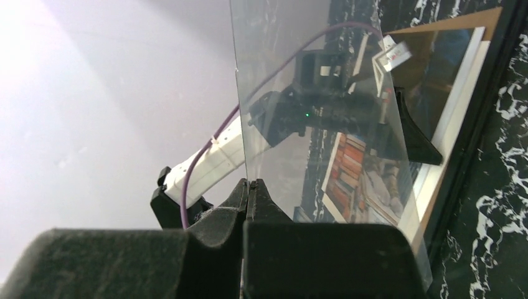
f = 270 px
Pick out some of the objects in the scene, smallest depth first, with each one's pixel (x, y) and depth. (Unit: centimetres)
black picture frame: [504, 40], 31.1 cm
brown cardboard sheet: [488, 18], 33.5 cm

